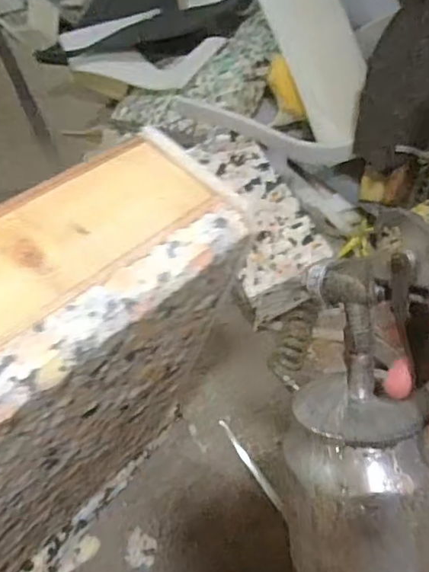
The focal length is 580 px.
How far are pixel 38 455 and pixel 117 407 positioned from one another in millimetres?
103

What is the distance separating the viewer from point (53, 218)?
43.3cm

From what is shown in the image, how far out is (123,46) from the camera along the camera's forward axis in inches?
62.74

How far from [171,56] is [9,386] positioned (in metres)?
1.416

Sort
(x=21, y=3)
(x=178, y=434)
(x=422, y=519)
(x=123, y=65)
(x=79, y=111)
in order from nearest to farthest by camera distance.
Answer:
(x=422, y=519), (x=178, y=434), (x=123, y=65), (x=79, y=111), (x=21, y=3)

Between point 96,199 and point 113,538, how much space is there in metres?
0.544

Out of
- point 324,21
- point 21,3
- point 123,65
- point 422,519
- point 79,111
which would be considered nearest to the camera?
point 422,519

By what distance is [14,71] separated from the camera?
74.51 inches

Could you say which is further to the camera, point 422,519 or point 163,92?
point 163,92

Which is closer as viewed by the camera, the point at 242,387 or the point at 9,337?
the point at 9,337

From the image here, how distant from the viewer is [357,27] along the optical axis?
1.262 m

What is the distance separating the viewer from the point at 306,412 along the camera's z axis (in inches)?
13.08

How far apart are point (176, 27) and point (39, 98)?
1.474 ft

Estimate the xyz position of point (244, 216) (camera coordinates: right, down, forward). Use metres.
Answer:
(0.025, -0.056, 0.484)

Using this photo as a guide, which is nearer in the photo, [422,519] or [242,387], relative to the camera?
[422,519]

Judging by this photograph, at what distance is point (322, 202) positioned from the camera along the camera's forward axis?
1.353 metres

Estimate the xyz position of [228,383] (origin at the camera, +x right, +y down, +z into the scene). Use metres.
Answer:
(0.026, 0.172, 1.011)

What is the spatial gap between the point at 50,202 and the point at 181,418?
0.579m

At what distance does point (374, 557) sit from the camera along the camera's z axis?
317 mm

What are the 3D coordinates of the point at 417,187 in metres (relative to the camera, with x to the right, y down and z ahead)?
(0.389, -0.187, 1.101)

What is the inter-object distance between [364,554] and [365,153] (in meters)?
0.930

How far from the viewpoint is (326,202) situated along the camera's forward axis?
1.343 metres

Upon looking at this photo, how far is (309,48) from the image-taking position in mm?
1259
